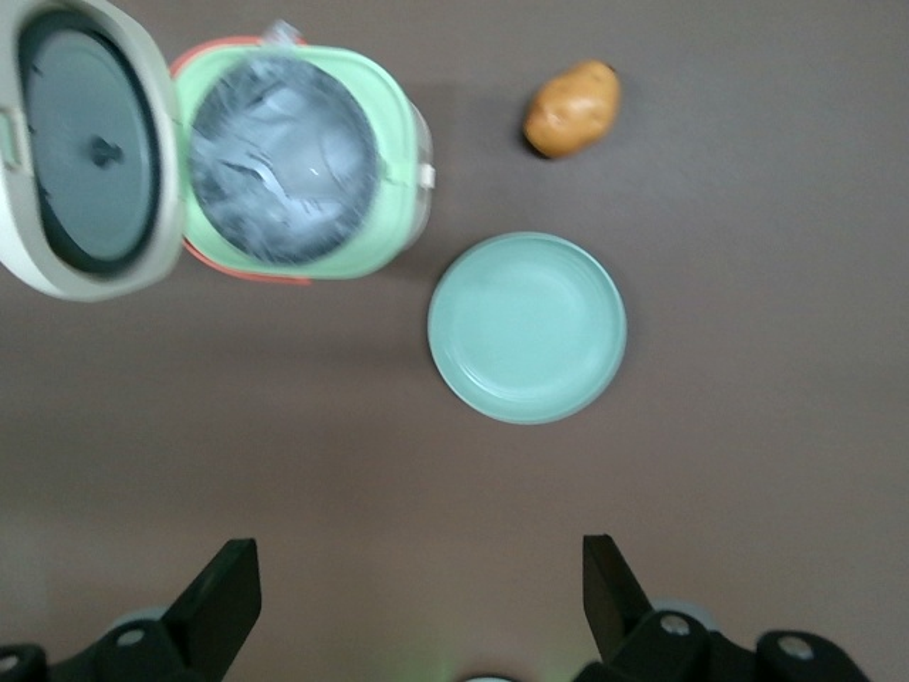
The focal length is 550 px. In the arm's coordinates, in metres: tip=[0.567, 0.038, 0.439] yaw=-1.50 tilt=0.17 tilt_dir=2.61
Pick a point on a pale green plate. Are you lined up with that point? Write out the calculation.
Pale green plate: at (529, 330)
Spot straight below the gripper: (491, 284)
Offset right in the image: about 0.039 m
Offset up in the image: about -0.049 m
Image right, in the arm's axes = (cos(yaw), sin(yaw)) = (cos(-1.50), sin(-1.50)) = (0.071, -0.997)
Image up, in the arm's axes = (-sin(yaw), cos(yaw)) = (0.997, 0.071)
Move = offset right * image right + offset up * image up = 0.039 * (0.071, -0.997) + (-0.049) * (0.997, 0.071) = (-0.046, -0.042) m
Target = tip + move = (0.567, 0.038) + (-0.046, -0.042) = (0.521, -0.004) m
Length of the move = sqrt((-0.046)^2 + (-0.042)^2) = 0.062 m
Lined up (within 0.02 m)? 0.062 >= 0.02, so no
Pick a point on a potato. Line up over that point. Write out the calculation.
Potato: at (573, 110)
Spot straight below the gripper: (491, 284)
Offset right in the image: about 0.075 m
Offset up in the image: about 0.161 m
Image right, in the arm's axes = (cos(yaw), sin(yaw)) = (cos(-1.50), sin(-1.50)) = (0.071, -0.997)
Image up, in the arm's axes = (-sin(yaw), cos(yaw)) = (0.997, 0.071)
Move = offset right * image right + offset up * image up = 0.075 * (0.071, -0.997) + 0.161 * (0.997, 0.071) = (0.166, -0.063) m
Target = tip + move = (0.567, 0.038) + (0.166, -0.063) = (0.733, -0.025) m
Length of the move = sqrt(0.166^2 + (-0.063)^2) = 0.178 m
Lined up already (within 0.02 m)? 0.178 >= 0.02, so no
